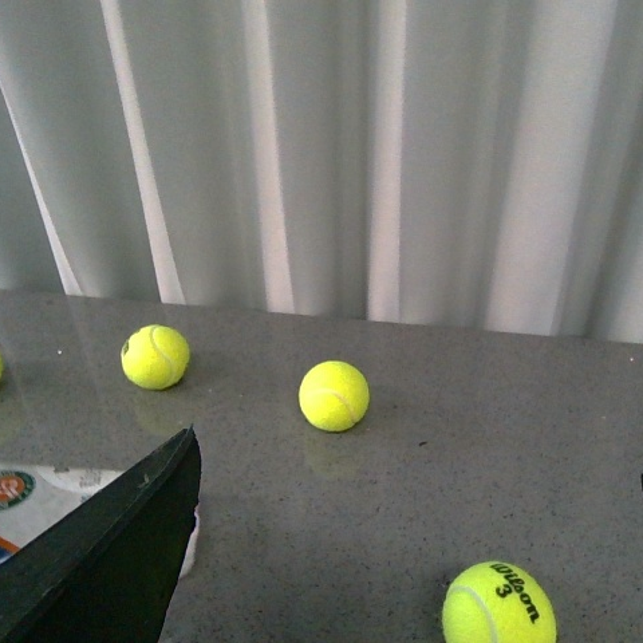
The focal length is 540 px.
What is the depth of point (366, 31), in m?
0.558
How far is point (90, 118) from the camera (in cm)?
65.5
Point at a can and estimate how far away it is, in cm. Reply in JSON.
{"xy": [3, 497], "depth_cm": 44.7}
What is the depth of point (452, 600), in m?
0.324
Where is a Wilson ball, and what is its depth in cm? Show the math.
Pixel: (498, 607)
Edge pixels: (444, 601), (549, 601)
Span in pixels = 549 - 444 = 105 px
Physical span ≈ 6.3 cm
Distance from the camera = focal length · physical span / span in pixels = 540 · 6.3 / 105 = 32.4 cm
